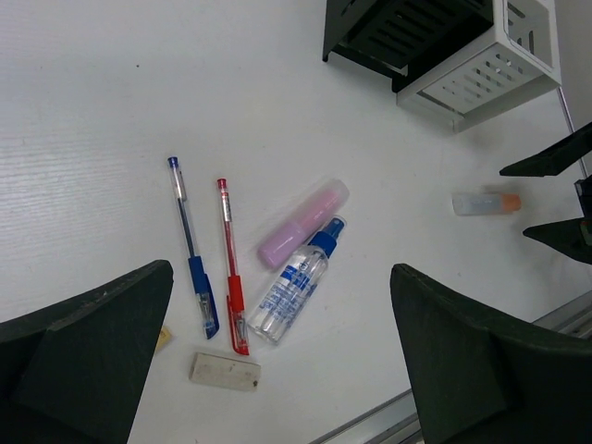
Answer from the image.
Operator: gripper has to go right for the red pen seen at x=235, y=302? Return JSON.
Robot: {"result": false}
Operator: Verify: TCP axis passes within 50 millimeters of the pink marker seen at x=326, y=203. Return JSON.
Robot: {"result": false}
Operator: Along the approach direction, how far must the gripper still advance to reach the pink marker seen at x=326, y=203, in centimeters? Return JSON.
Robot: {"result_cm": 15.5}
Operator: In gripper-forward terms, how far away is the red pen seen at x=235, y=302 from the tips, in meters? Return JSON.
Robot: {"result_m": 0.057}
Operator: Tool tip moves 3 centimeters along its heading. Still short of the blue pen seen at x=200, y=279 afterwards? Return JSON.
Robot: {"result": true}
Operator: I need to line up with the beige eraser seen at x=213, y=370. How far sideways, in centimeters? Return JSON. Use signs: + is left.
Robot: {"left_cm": 5.4}
